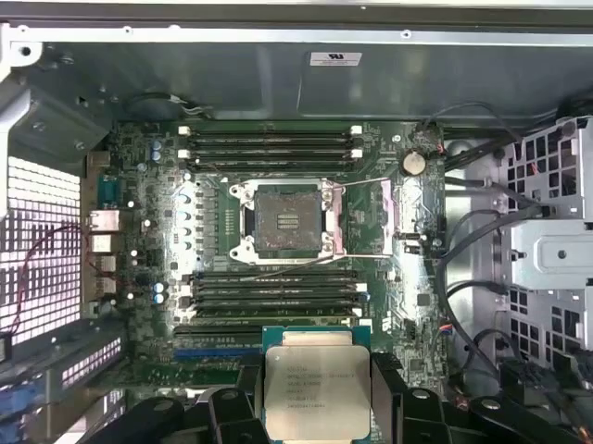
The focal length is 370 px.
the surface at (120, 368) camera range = 11 in
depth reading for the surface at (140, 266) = 13 in
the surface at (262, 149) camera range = 13 in
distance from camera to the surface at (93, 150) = 12 in
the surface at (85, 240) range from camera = 11 in
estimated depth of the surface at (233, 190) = 13 in
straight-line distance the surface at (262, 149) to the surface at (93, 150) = 6 in
